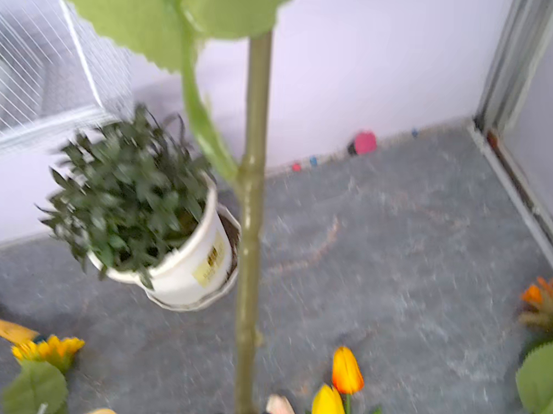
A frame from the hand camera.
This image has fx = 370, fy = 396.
Query: what is distance of the point at column 144, row 366 to the camera
[cm]
Result: I'd estimate 47.2 cm.
Query: Find the distance between the point at column 144, row 366 and the point at column 507, row 98. [cm]
Result: Close to 60.4 cm.
Query: does the point at column 379, row 325 sit further than 20 cm away from the lens
Write 1 for yes and 0 for no.
Result: 1
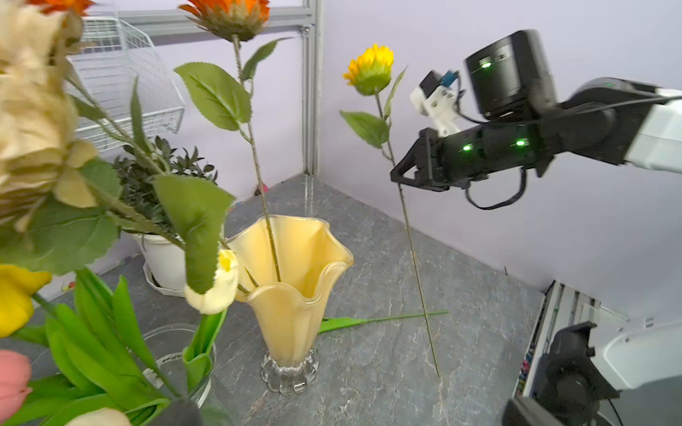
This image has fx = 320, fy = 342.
Query: what is distance of the point at column 258, row 117 to the camera
[cm]
Result: I'd estimate 82.7 cm.
Query: Find the distance between the point at column 199, row 9 and the pale-yellow vase seen at column 290, row 308. [cm]
Result: Close to 31.7 cm.
Query: does the point at column 544, row 413 sit further than 20 cm away from the lens
Write 1 for yes and 0 for no.
Result: 0
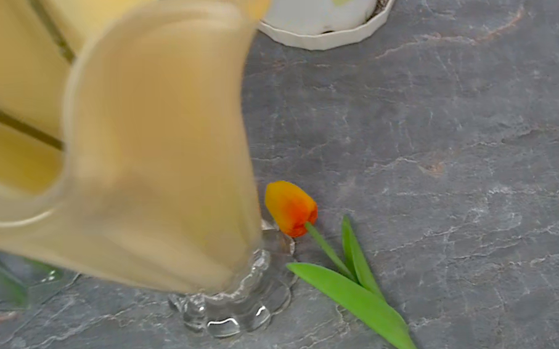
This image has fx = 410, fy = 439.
Query: what is distance of the point at column 424, row 139 to the camera
[cm]
Result: I'd estimate 35.4 cm.
Query: Find the distance between the point at column 480, row 8 and the orange tulip seen at column 290, row 208. [cm]
Result: Close to 30.2 cm.
Query: does the point at column 356, row 229 sit further than 67 cm away from the lens
Write 1 for yes and 0 for no.
Result: 0
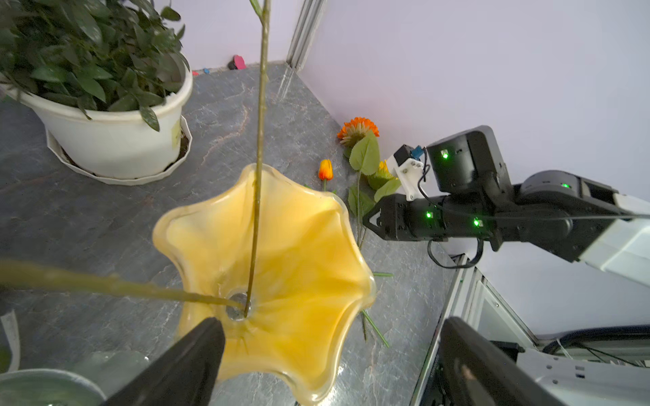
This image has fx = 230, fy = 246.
Query: what is distance of the point at column 592, row 330 to the camera
[cm]
Result: I'd estimate 52.0 cm.
Query: Find the distance between the point at column 309, row 260 and the point at column 592, row 330. [cm]
Result: Close to 73.0 cm.
Query: does the point at column 89, row 215 sit further than 70 cm away from the lens
Write 1 for yes and 0 for no.
Result: 0
